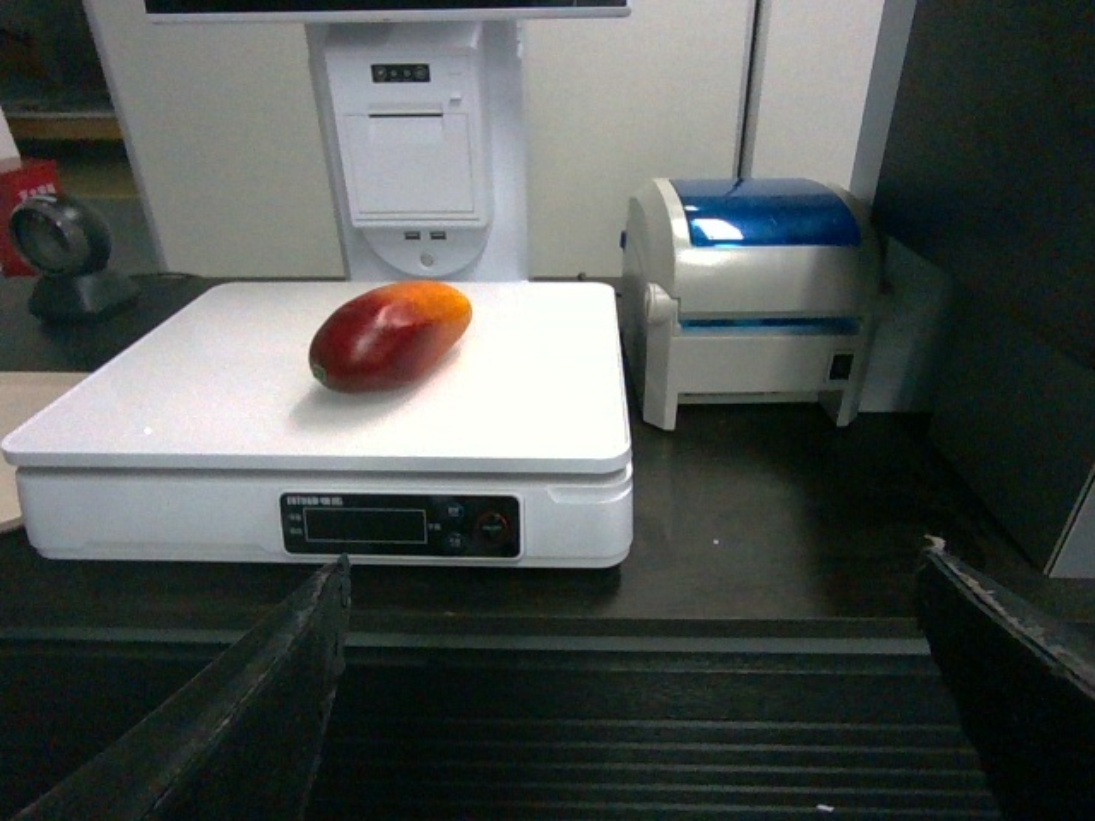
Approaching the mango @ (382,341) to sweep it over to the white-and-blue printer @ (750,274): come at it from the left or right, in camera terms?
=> Left
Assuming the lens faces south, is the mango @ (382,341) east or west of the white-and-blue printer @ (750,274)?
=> East
